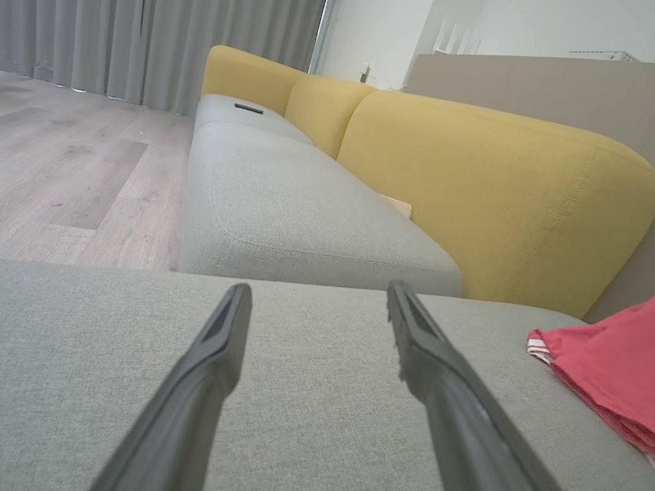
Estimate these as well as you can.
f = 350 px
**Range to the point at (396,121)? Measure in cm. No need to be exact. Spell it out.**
One hundred twenty-two centimetres.

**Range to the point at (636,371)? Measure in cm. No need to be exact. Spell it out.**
Thirty-four centimetres.

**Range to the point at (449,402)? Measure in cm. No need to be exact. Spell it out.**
Seven centimetres.

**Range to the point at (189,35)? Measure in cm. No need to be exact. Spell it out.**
Three hundred five centimetres.

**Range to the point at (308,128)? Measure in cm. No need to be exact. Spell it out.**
Two hundred eight centimetres.

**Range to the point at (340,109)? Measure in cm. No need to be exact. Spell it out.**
One hundred sixty-nine centimetres.

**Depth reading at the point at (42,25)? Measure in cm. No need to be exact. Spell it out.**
Two hundred sixty-eight centimetres.

